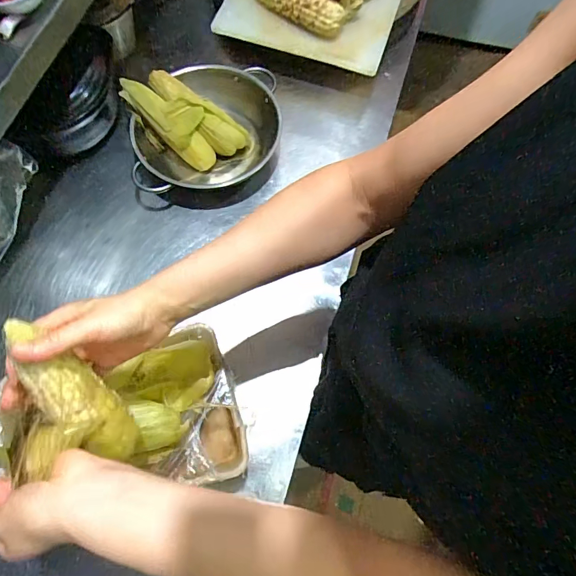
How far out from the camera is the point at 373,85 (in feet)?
2.954

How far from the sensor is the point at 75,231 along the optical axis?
735 millimetres

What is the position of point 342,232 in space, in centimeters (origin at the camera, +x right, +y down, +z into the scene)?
(4.8, -5.0, 37.0)

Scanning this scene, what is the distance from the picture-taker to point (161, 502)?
283 millimetres

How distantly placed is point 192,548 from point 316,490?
14.34 inches

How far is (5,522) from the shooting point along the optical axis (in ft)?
0.895

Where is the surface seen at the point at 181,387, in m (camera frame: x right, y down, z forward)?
(-0.140, 0.131, 0.519)

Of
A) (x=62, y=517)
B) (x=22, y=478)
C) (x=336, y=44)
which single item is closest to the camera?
(x=62, y=517)

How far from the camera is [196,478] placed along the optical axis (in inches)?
19.45

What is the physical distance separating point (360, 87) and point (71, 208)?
25.56 inches

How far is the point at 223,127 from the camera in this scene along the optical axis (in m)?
0.735

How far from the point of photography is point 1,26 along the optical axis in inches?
20.02

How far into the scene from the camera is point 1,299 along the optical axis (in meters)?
0.679

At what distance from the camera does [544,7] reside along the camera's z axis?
73.42 inches

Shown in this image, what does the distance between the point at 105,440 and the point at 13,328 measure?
0.434 ft

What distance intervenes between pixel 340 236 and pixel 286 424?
14.10 inches

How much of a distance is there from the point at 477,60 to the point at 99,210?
72.41 inches

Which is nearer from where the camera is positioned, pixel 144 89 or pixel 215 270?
pixel 215 270

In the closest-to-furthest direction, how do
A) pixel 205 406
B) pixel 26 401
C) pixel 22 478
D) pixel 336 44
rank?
pixel 22 478 < pixel 26 401 < pixel 205 406 < pixel 336 44

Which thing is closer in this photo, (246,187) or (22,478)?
(22,478)

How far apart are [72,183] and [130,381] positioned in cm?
42.1

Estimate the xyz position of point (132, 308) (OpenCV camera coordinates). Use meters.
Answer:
(-0.137, 0.018, 0.342)

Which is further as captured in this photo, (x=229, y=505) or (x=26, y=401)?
(x=26, y=401)
